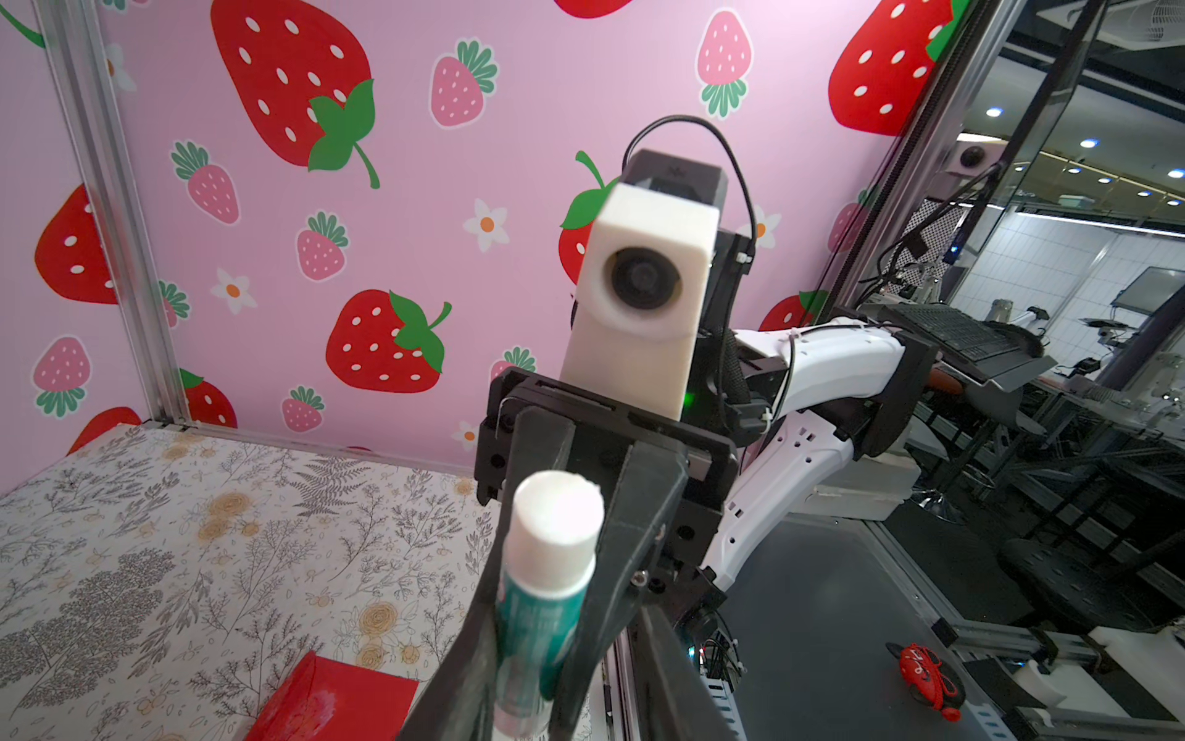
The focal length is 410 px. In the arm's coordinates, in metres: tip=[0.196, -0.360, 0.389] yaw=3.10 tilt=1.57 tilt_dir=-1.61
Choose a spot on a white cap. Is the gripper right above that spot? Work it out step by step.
White cap: pixel (549, 559)
Where the gripper would land: (578, 618)
Gap right in the picture ≈ -0.010 m
Gap up in the picture ≈ -0.007 m (measured in the arm's xy plane; from this camera angle, the point appears above the landing spot)
Picture right, in the arm's axes = (cos(yaw), sin(yaw)) = (cos(3.10), sin(3.10)) = (-0.999, 0.042)
Picture up, in the arm's axes = (-sin(yaw), cos(yaw)) = (-0.042, -0.999)
Move = gap right · picture right + gap up · picture up = -0.010 · (-0.999, 0.042) + (-0.007) · (-0.042, -0.999) = (0.010, 0.007) m
New position = tip + move = (0.196, -0.360) + (0.010, 0.007) = (0.206, -0.353) m
Length of the move = √(0.010² + 0.007²) = 0.012 m
Lined up (within 0.02 m)? 0.012 < 0.02, so yes
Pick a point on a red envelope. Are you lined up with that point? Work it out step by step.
Red envelope: pixel (335, 701)
Where the gripper would land: (578, 618)
Gap right in the picture ≈ -0.168 m
Gap up in the picture ≈ 0.157 m (measured in the arm's xy plane; from this camera angle, the point appears below the landing spot)
Picture right, in the arm's axes = (cos(yaw), sin(yaw)) = (cos(3.10), sin(3.10)) = (-0.999, 0.042)
Picture up, in the arm's axes = (-sin(yaw), cos(yaw)) = (-0.042, -0.999)
Move = gap right · picture right + gap up · picture up = -0.168 · (-0.999, 0.042) + 0.157 · (-0.042, -0.999) = (0.161, -0.164) m
New position = tip + move = (0.196, -0.360) + (0.161, -0.164) = (0.357, -0.524) m
Length of the move = √(0.161² + (-0.164)²) = 0.230 m
Lined up (within 0.02 m)? 0.230 ≥ 0.02, so no
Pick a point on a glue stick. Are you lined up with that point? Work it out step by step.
Glue stick: pixel (557, 515)
Where the gripper would land: (578, 618)
Gap right in the picture ≈ -0.009 m
Gap up in the picture ≈ -0.002 m
Picture right, in the arm's axes = (cos(yaw), sin(yaw)) = (cos(3.10), sin(3.10)) = (-0.999, 0.042)
Picture up, in the arm's axes = (-sin(yaw), cos(yaw)) = (-0.042, -0.999)
Move = gap right · picture right + gap up · picture up = -0.009 · (-0.999, 0.042) + (-0.002) · (-0.042, -0.999) = (0.009, 0.002) m
New position = tip + move = (0.196, -0.360) + (0.009, 0.002) = (0.205, -0.358) m
Length of the move = √(0.009² + 0.002²) = 0.009 m
Lined up (within 0.02 m)? 0.009 < 0.02, so yes
